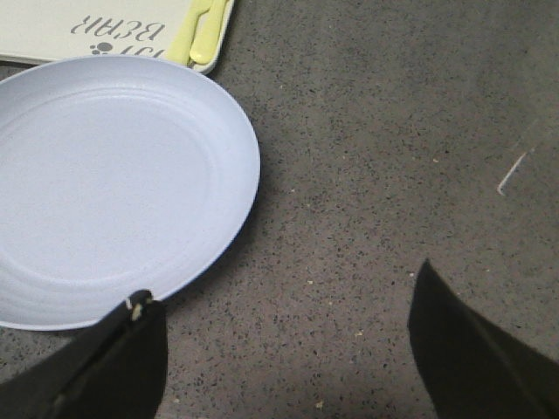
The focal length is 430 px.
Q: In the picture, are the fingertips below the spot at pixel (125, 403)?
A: No
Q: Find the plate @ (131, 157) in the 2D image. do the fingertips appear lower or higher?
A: Lower
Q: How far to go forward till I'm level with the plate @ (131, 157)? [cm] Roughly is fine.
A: 22 cm
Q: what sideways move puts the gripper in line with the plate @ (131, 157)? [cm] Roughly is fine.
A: Left: 12 cm
